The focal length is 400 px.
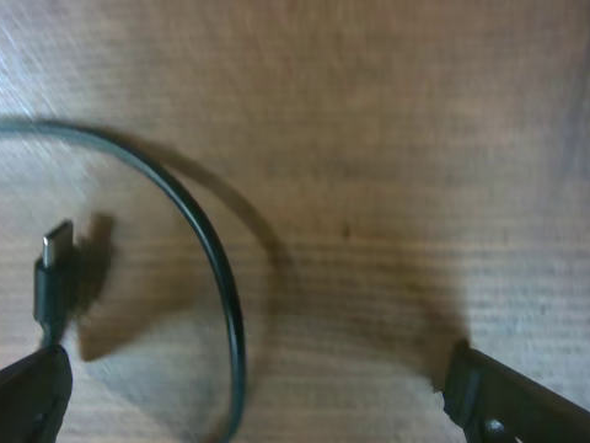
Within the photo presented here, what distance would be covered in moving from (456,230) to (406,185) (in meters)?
0.015

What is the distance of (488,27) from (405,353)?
72 millimetres

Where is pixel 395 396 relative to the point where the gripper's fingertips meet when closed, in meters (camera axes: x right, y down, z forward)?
(0.033, 0.010, 0.008)

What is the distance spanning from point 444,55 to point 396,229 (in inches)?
1.38

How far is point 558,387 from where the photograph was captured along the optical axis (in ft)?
0.337

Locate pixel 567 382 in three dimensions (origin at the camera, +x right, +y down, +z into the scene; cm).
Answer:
(6.6, 3.9, 10.2)

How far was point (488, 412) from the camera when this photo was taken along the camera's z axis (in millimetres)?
84

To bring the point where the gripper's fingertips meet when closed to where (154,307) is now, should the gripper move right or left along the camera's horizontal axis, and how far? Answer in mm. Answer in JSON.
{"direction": "left", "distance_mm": 26}

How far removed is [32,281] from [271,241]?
0.058 m

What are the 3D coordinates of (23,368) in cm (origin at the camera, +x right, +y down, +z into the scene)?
(-5.3, 2.9, 7.4)

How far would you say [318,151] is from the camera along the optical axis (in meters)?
0.081

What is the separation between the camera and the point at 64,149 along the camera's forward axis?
0.260ft

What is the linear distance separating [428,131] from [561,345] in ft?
0.204

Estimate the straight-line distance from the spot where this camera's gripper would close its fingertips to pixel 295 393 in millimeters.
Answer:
14

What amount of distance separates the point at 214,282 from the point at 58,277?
0.035 meters

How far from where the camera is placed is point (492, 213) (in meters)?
0.087

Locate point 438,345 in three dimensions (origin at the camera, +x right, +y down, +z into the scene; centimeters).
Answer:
(3.4, 2.9, 9.8)

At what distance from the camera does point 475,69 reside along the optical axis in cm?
7.7

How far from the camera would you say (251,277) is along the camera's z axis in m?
0.091

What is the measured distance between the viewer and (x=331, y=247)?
88 millimetres

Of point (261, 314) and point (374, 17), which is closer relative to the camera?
point (374, 17)

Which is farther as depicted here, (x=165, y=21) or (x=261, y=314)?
(x=261, y=314)

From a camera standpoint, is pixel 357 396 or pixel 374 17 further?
pixel 357 396

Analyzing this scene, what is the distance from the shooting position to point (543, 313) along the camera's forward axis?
9.5 cm
